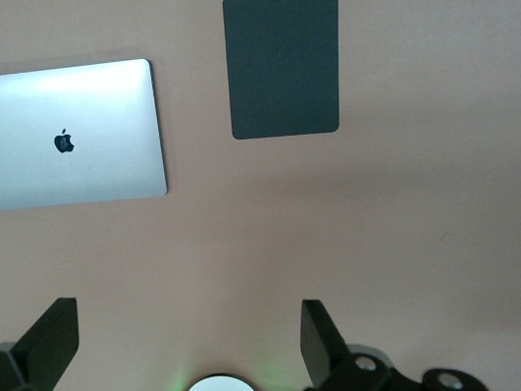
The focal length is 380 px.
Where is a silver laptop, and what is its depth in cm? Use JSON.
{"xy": [65, 136], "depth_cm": 59.5}
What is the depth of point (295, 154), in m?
0.598
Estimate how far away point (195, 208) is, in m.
0.626
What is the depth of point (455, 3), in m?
0.537
